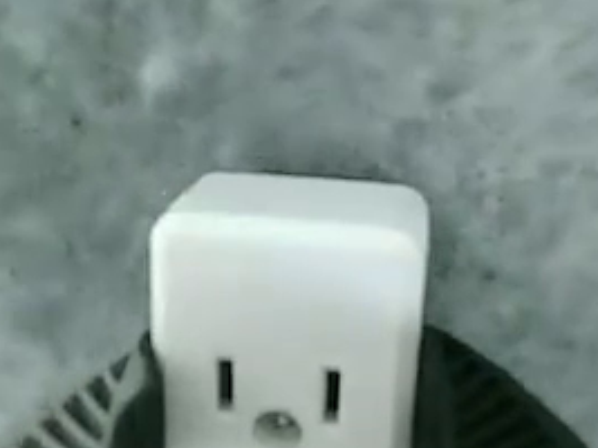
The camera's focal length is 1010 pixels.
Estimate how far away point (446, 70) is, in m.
0.123
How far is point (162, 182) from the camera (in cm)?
13.3
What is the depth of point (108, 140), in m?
0.133
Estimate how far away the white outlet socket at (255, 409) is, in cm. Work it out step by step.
Real span ≈ 2.8 cm
Endpoints: (163, 403), (414, 421)
Apparent span = √((414 - 163)² + (421 - 403)²) = 252 px
Distance from the camera = focal length · real span / apparent span = 1010 · 2.8 / 252 = 11.2 cm
